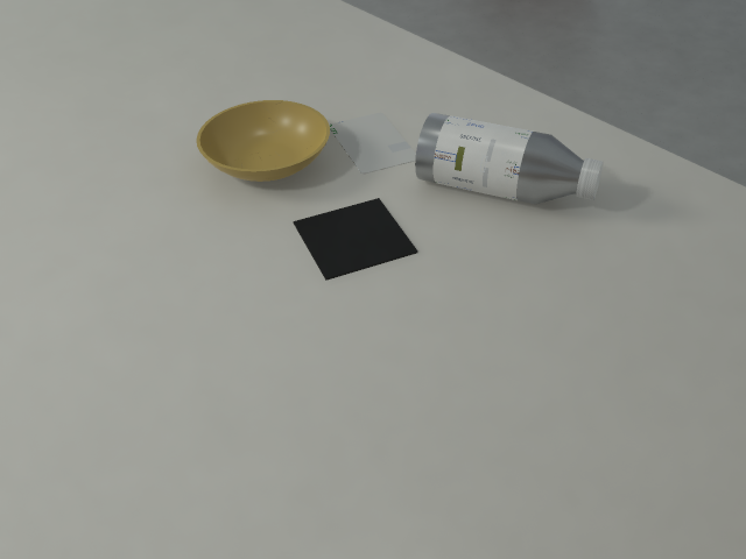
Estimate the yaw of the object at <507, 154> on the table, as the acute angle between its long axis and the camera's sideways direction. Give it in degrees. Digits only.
23
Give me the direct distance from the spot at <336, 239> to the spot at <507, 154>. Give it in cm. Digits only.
14
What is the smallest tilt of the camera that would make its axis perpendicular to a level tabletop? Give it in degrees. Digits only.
48
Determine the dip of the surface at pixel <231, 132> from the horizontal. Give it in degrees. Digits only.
47
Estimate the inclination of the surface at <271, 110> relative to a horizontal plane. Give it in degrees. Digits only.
60
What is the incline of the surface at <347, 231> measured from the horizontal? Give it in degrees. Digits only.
0
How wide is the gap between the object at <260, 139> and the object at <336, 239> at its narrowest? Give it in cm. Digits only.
4
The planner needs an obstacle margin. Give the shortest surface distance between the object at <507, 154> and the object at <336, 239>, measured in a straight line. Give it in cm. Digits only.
4
